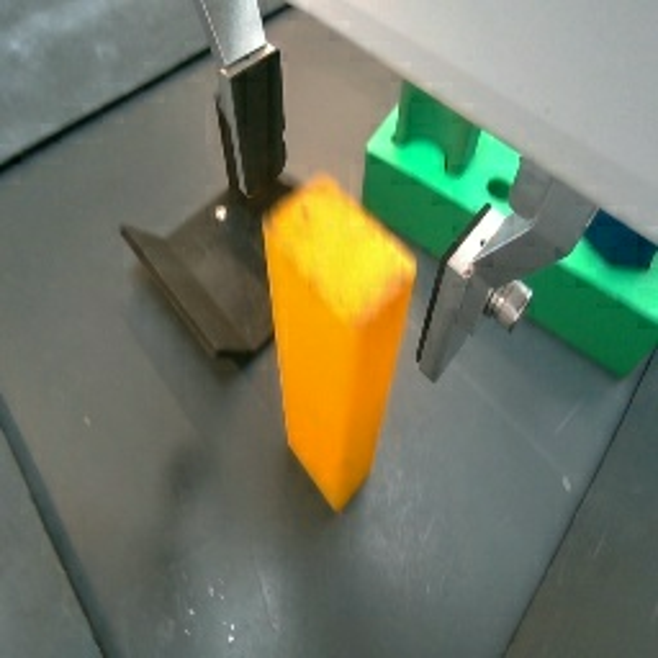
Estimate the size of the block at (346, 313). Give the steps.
True span ~ 14.2 cm
Edge pixels: (331, 180), (365, 476)
Apparent span = sqrt((365 - 331)**2 + (476 - 180)**2) = 298 px
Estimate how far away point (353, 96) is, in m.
0.438
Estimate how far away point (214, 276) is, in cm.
32.0
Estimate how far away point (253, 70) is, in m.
0.133
